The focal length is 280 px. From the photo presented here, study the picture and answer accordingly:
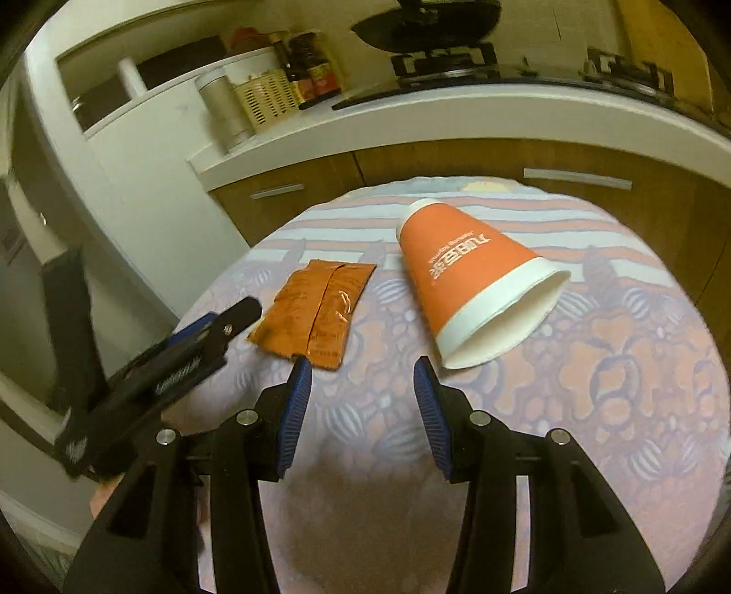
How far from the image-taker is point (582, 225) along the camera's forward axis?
18.9cm

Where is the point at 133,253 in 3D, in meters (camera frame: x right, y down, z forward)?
(-0.467, -0.089, 0.420)

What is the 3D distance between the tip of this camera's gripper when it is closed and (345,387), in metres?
0.064

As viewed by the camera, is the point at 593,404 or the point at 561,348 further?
the point at 561,348

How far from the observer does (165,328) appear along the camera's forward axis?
758mm

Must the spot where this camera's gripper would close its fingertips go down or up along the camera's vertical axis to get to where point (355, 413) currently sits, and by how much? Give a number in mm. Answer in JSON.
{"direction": "down", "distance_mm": 38}

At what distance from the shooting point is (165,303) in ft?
1.633

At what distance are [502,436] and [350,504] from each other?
0.114 meters

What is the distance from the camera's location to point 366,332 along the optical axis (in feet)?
0.688

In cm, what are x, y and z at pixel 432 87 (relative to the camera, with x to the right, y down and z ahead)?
(9.2, -28.4, 29.6)

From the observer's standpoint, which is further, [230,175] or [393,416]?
[230,175]

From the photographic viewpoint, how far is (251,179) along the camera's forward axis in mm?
471

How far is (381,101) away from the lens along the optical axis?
309 millimetres

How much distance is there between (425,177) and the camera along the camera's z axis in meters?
0.326

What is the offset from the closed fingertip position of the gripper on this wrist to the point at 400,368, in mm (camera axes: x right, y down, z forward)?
(23, 10, 53)

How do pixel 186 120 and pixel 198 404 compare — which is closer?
pixel 198 404

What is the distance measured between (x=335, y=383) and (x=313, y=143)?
1.069 ft

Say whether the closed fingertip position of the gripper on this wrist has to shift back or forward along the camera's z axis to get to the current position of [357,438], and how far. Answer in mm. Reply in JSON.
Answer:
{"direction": "forward", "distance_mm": 30}

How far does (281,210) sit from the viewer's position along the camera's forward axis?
514 mm

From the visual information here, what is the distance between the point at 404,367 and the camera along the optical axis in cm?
18.2

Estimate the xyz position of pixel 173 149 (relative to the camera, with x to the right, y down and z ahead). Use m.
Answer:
(-0.417, -0.323, 0.445)

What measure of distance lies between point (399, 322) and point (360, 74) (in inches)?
34.87

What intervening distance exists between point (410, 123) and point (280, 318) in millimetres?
254

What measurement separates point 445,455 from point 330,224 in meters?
0.290

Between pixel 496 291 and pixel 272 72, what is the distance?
0.753m

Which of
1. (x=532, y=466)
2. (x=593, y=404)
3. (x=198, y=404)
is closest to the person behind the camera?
(x=532, y=466)

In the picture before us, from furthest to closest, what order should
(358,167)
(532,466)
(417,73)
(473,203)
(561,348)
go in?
(417,73), (358,167), (473,203), (561,348), (532,466)
